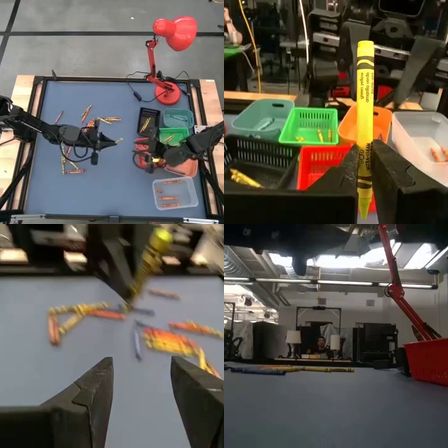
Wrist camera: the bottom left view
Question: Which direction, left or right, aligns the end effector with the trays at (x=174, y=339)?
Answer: right

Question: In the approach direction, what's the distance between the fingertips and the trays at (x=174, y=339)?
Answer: about 12in

